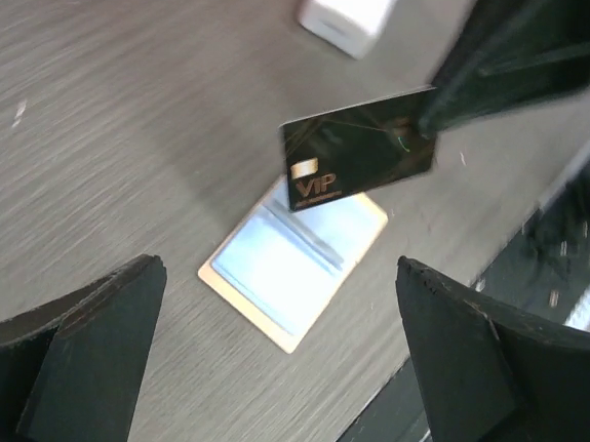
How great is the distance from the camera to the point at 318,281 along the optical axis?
0.354 metres

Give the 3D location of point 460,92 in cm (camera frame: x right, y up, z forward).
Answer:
(7.6, 5.9, 18.5)

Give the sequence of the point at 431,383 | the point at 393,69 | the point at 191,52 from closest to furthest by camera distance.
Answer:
the point at 431,383 < the point at 191,52 < the point at 393,69

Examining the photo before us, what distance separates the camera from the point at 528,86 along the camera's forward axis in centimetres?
19.1

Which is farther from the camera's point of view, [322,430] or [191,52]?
[191,52]

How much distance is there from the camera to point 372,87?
1.375 feet

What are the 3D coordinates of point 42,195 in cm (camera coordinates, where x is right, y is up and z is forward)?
(-19.6, 2.0, 30.6)

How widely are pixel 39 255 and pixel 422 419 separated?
0.348 meters

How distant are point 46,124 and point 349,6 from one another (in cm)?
28.6

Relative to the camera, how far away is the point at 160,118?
0.346m

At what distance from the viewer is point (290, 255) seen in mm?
351

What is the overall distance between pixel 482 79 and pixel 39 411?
19.8cm

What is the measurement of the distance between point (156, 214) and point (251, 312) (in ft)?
0.369

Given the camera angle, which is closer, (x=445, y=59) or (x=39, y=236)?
(x=445, y=59)

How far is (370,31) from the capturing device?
382 millimetres

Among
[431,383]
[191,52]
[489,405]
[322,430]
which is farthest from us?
[191,52]

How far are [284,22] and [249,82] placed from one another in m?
0.081

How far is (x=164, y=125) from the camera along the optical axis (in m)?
0.346

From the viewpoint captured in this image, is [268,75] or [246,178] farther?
[268,75]

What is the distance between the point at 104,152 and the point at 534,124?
470 mm

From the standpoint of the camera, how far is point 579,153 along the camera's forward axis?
1.609 ft

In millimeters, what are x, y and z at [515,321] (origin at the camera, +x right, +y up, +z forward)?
(46, -21, 85)

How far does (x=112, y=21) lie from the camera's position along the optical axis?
350 millimetres
